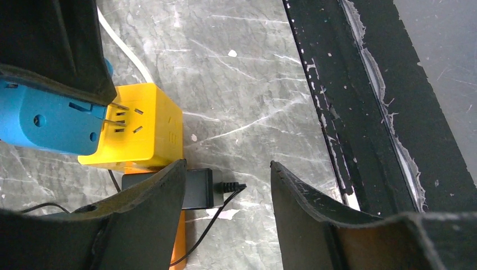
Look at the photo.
- Tell me whether the yellow cube at pixel (141, 145) is left or right of the end effector.
- Left.
- Looking down the gripper's axis, how far ahead of the tips is the yellow cube at pixel (141, 145)?
- 2.2 centimetres.
